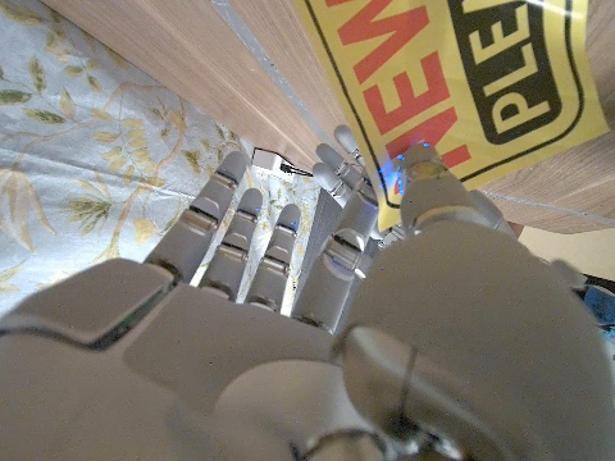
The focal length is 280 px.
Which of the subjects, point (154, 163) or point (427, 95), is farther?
point (154, 163)

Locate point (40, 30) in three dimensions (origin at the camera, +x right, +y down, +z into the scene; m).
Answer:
(-0.309, -0.214, 0.305)

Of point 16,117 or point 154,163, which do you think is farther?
point 154,163

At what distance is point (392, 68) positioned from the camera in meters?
0.127

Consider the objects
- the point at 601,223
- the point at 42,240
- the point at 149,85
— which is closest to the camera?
the point at 42,240

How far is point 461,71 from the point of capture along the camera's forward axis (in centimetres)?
12.8

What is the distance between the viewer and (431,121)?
0.135 meters

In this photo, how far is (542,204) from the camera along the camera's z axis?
20.25 inches

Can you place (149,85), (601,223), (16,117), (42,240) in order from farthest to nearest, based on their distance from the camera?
(601,223) > (149,85) > (42,240) > (16,117)

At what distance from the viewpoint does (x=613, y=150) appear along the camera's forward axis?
29.2 cm

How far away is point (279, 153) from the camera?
29.87 inches

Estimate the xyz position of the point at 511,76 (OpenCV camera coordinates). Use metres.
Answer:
(0.083, -0.058, 0.128)

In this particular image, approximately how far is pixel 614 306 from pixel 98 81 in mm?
572

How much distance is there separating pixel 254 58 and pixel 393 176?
0.240 m

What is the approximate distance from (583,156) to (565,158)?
0.049ft

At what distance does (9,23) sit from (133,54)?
12.9 centimetres

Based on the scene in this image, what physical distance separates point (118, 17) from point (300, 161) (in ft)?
1.739

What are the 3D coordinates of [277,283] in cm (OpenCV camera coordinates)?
(-1.7, 2.6, 14.8)

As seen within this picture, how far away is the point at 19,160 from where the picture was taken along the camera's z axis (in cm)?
30.8

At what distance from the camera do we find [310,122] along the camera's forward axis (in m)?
0.452

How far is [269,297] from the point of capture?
141mm

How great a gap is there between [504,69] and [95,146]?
45.3 cm

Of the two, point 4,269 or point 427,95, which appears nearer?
point 427,95
